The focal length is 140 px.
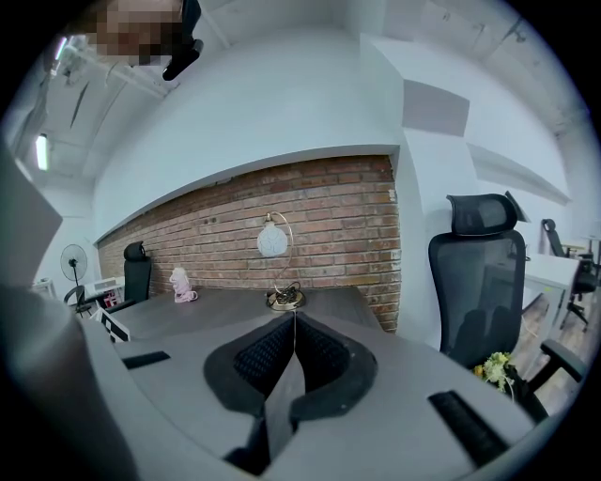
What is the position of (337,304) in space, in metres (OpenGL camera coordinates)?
(0.163, -0.251, -0.527)

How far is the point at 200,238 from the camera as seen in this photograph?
0.849 m

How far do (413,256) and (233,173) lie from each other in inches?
38.85

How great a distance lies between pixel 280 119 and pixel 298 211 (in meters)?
0.482

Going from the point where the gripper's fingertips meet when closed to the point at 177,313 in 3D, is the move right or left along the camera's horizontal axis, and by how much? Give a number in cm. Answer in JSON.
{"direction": "left", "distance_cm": 53.7}

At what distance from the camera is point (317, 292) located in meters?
0.673

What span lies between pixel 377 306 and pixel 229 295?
813mm

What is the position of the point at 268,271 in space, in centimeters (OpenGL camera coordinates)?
(-16.0, -16.7, -77.1)

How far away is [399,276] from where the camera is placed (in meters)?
0.647

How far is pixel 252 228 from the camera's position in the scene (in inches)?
30.55

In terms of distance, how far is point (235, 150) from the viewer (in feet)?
2.026

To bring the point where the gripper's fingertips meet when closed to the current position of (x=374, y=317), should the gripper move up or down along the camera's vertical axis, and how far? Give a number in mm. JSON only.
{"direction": "down", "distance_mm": 196}

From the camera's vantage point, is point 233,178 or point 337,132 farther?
point 233,178

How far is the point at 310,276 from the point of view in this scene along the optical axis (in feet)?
2.399

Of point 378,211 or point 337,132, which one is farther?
point 378,211

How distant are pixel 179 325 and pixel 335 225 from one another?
2.675ft

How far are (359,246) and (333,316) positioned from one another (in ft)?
1.236

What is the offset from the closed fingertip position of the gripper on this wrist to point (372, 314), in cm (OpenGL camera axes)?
(26.7, -19.5, -31.6)

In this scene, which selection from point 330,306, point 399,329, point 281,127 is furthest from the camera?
point 399,329

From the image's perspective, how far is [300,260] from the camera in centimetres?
73.6

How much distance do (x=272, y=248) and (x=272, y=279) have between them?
11.10 inches

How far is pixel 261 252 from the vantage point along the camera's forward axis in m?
0.579

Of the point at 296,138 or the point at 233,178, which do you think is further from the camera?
the point at 233,178

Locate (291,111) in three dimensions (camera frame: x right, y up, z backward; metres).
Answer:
(-0.026, 0.653, -0.558)

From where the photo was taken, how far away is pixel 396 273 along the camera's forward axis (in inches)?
25.54

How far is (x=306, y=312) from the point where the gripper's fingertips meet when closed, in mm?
447

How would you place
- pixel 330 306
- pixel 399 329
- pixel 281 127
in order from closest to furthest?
pixel 330 306, pixel 281 127, pixel 399 329
